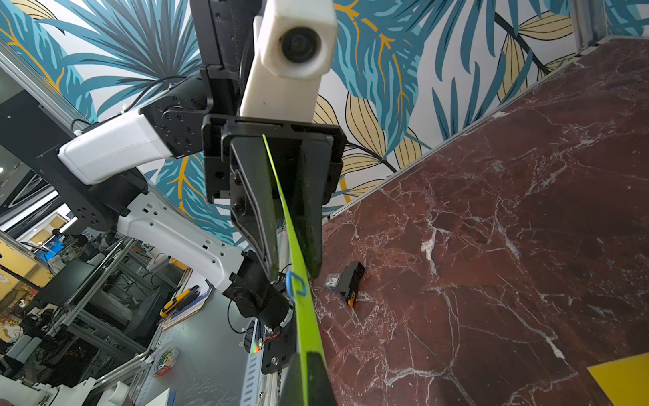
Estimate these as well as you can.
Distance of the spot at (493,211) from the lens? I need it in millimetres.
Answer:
436mm, roughly.
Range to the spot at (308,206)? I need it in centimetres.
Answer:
It's 15.7cm away.
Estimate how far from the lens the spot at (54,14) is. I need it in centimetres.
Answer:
It's 52.2cm away.
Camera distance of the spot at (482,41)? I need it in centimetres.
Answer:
Its depth is about 61.1cm.
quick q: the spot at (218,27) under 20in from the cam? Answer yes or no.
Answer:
yes
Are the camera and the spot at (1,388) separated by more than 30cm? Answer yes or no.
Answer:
yes
